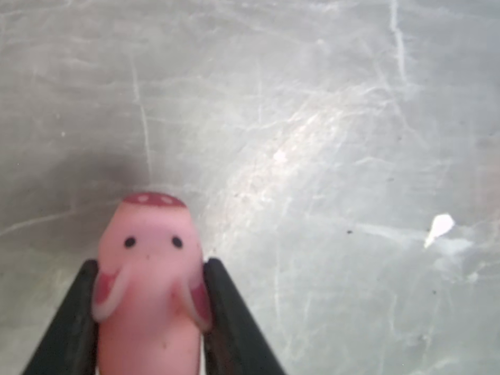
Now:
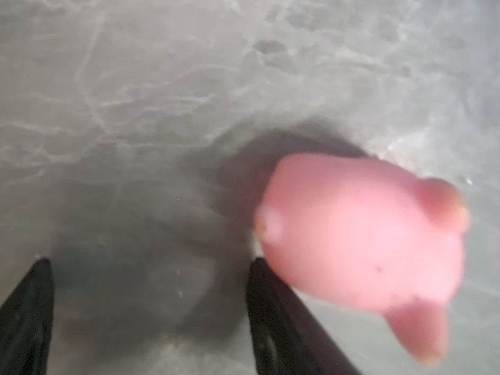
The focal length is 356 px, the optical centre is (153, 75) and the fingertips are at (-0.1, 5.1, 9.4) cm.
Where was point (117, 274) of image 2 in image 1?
[5, 129]
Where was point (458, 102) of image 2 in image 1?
out of view
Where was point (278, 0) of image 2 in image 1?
out of view
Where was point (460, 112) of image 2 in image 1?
out of view
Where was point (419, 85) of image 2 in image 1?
out of view
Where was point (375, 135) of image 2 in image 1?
out of view
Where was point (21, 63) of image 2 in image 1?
out of view
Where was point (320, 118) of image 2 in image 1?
out of view
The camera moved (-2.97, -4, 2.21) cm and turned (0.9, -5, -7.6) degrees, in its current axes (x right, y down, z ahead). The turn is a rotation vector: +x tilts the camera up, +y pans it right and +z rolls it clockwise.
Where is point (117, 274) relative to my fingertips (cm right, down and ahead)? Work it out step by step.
In image 1: (5, 129)
Lens distortion: small
Without the rotation = (5, 129) rotated by (-0.9, 5, 7.6) degrees = (34, 115)
Disparity in y = 115 - 274 = -159 px
Pixels from centre = 115 - 75 = 40 px
Depth = (focal length * move down - pixels from centre * move ahead) / disparity = (356 * (-4) - 40 * 2.21) / (-159) = (-1424 - 88.4) / (-159) = -1512.4 / (-159) = 9.5 cm
Right of the camera: about -1.0 cm
Down from the camera: about 5.0 cm
Offset = (right, down, depth) - fingertips = (-1.0, 5.0, 9.5) - (-0.1, 5.1, 9.4) = (-0.9, -0.1, 0.1) cm
Would the fingertips close on that exact spot? yes
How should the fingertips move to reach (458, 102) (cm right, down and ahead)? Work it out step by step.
In image 1: out of view, so can't triangulate
Estimated depth: about 9.5 cm
Right of the camera = (x - centre x) * depth / focal length = (458 - 153) * 9.5 / 356 = 8.1 cm
Down from the camera = (y - centre y) * depth / focal length = (102 - 75) * 9.5 / 356 = 0.7 cm
Offset = (right, down, depth) - fingertips = (8.1, 0.7, 9.5) - (-0.1, 5.1, 9.4) = (8.2, -4.4, 0.1) cm
Would the fingertips close on that exact spot? no
